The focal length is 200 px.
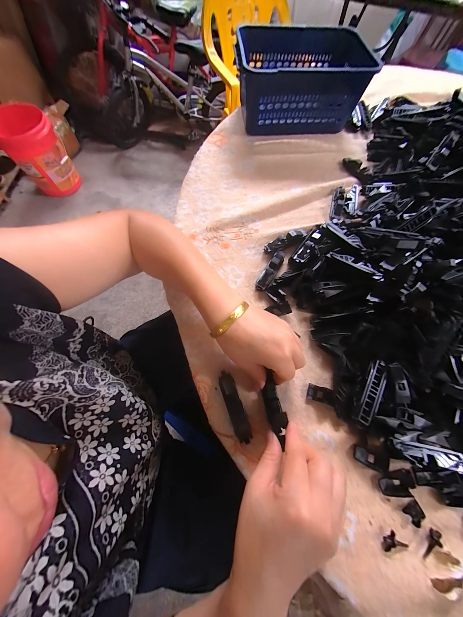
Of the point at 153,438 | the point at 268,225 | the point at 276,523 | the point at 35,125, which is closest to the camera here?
the point at 276,523

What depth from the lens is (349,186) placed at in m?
0.384

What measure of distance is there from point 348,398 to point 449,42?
2847mm

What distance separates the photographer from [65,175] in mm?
1156

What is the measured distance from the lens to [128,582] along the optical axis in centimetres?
20.1

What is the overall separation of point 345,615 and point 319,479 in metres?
0.623

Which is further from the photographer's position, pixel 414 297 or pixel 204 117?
pixel 204 117

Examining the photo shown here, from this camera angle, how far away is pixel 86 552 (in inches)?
6.96

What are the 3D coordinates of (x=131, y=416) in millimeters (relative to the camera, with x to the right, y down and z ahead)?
(-136, 148, 268)

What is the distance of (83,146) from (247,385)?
1.907 metres

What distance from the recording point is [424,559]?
0.653 feet

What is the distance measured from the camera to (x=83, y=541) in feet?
0.587

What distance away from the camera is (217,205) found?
0.353 m

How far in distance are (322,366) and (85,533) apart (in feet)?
0.989

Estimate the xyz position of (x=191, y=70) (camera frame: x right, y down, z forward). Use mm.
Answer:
(-248, -1467, 1215)

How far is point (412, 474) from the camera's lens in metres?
0.224

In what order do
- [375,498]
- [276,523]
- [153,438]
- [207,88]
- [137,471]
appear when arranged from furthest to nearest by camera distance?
1. [207,88]
2. [153,438]
3. [137,471]
4. [375,498]
5. [276,523]

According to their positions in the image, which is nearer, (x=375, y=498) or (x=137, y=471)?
(x=375, y=498)

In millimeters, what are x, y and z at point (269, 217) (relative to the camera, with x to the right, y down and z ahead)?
(67, -162, 351)

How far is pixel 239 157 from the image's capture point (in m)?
0.402

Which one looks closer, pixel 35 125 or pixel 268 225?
pixel 268 225

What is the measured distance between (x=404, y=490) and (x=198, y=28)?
7.672 ft

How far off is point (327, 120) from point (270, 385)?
1.805ft
